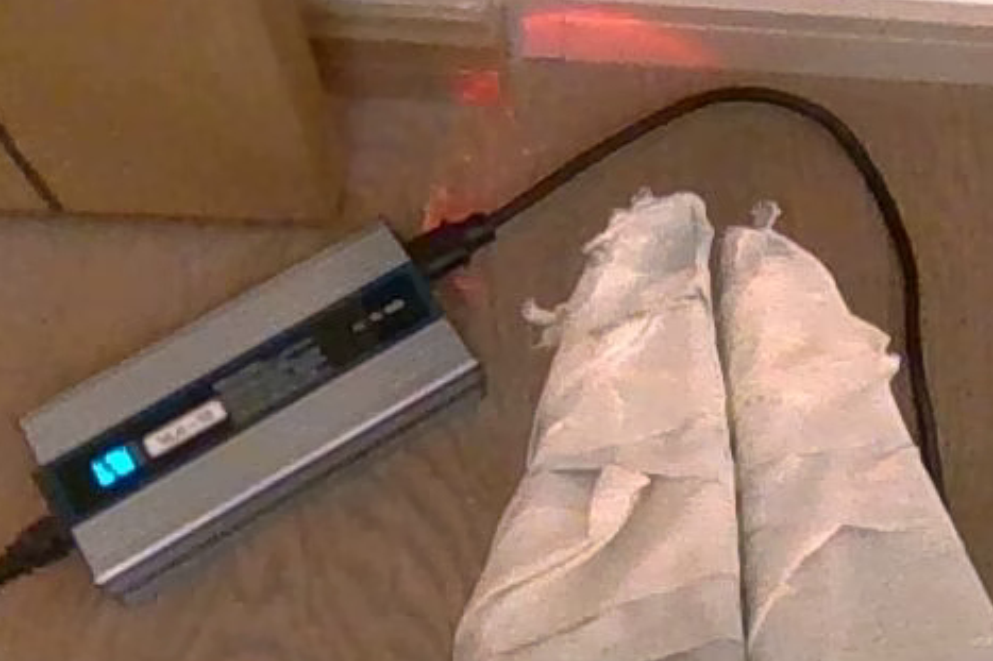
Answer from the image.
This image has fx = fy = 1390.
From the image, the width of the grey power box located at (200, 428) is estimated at 4 in.
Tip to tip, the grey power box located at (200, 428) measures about 8 in.
